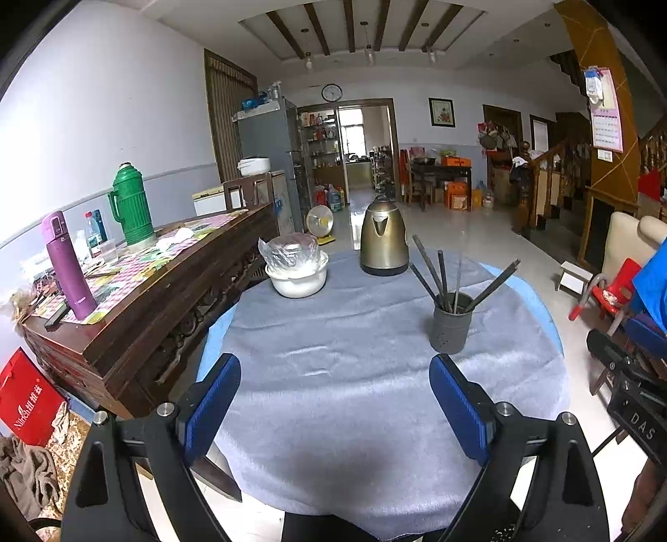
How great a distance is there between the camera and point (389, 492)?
24.9 centimetres

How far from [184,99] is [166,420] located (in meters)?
2.608

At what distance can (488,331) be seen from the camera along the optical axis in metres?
0.482

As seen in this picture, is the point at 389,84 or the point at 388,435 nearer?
the point at 388,435

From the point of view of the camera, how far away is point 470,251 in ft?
7.607

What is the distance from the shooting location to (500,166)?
3.808 meters

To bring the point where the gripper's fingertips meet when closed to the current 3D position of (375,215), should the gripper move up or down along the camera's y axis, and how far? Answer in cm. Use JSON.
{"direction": "up", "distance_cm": 23.8}

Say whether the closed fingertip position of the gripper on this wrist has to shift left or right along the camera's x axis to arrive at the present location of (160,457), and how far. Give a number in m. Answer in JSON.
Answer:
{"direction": "left", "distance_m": 0.049}

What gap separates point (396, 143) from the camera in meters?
4.031

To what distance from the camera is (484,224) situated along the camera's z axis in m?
3.028

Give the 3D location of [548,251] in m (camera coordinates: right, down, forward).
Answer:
(2.363, -0.388, 2.048)

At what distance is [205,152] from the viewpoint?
2.028m

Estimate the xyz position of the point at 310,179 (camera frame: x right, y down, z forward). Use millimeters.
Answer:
(-352, -1687, 3787)

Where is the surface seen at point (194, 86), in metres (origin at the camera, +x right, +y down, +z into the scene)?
(-1.336, -1.930, 1.632)

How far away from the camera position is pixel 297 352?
0.517 metres

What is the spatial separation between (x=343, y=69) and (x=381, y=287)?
15.386 ft

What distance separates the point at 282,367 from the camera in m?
0.483

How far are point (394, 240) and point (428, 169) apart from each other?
3811mm

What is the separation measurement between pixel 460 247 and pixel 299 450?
101.74 inches

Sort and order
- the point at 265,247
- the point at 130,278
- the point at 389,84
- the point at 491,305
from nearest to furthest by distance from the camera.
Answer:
the point at 130,278
the point at 491,305
the point at 265,247
the point at 389,84

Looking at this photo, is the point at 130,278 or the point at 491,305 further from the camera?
the point at 491,305

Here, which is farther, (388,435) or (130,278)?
(130,278)

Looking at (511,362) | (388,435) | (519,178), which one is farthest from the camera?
(519,178)

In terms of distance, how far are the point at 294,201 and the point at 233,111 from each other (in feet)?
4.810

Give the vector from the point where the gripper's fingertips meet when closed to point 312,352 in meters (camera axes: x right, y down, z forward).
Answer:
(-0.040, 0.101, 0.381)

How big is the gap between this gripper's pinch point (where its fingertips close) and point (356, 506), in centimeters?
27.2

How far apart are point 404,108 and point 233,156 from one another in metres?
3.170
